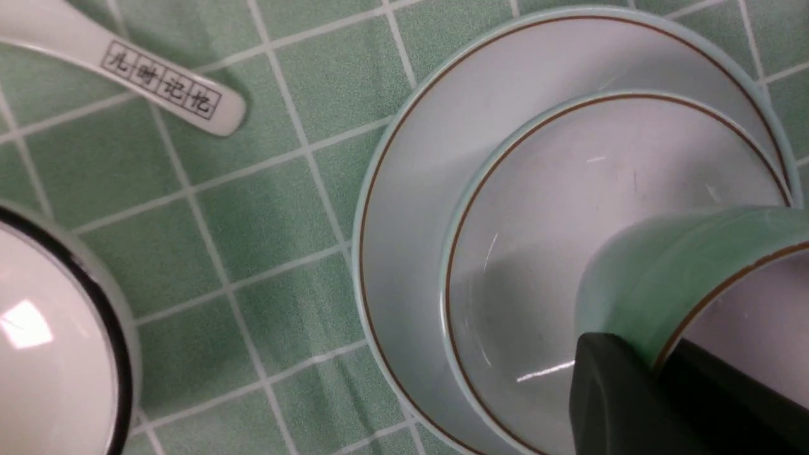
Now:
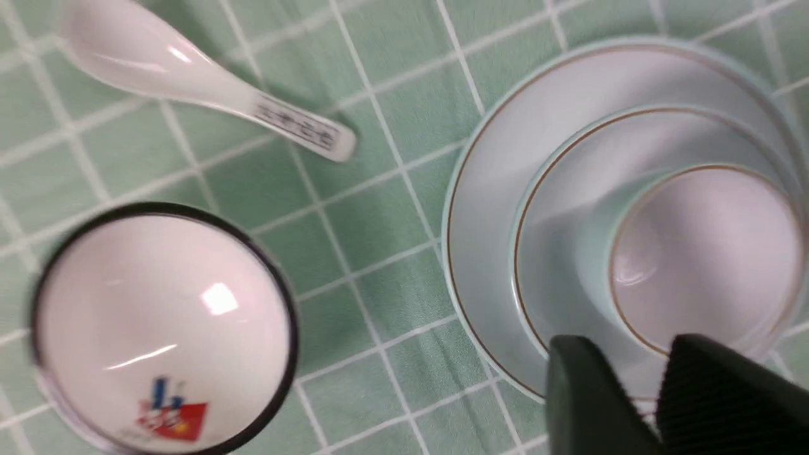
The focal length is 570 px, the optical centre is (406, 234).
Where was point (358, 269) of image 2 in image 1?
[240, 278]
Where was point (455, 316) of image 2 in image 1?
[365, 341]
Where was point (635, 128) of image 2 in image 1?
[600, 118]
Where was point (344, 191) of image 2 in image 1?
[226, 174]
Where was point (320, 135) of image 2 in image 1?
[194, 99]
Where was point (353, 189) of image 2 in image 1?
[238, 173]
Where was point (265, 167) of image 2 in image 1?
[115, 135]
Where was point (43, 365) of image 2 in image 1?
out of view
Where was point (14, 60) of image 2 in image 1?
out of view
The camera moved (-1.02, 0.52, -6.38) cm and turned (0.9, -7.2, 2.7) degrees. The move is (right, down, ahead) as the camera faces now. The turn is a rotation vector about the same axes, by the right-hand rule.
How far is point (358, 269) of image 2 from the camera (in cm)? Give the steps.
In image 1: (240, 278)
Lens distortion: small
Corrected for the turn = (240, 278) rotated by (-0.9, 7.2, -2.7) degrees = (318, 292)
Shift in x = 318 - 358 = -40 px
Pixels from centre = 318 - 406 = -88 px
Depth = (focal length · move right - pixels from centre · move ahead) / shift = (570 · (-1.02) - (-88) · (-6.38)) / (-40) = (-581.4 - 561.44) / (-40) = -1142.84 / (-40) = 28.6 cm
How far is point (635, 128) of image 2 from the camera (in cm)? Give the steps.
In image 1: (600, 118)
Lens distortion: small
Corrected for the turn = (600, 118) rotated by (-0.9, 7.2, -2.7) degrees = (677, 110)
Shift in x = 677 - 635 = 42 px
Pixels from centre = 677 - 406 = 271 px
Depth = (focal length · move right - pixels from centre · move ahead) / shift = (570 · (-1.02) - 271 · (-6.38)) / 42 = (-581.4 - (-1728.98)) / 42 = 1147.58 / 42 = 27.3 cm
